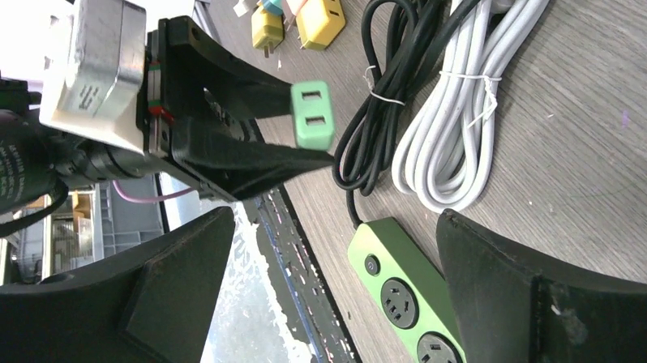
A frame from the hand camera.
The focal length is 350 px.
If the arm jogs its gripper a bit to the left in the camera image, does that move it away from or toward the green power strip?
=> Away from
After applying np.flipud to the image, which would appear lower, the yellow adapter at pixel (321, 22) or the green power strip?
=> The yellow adapter
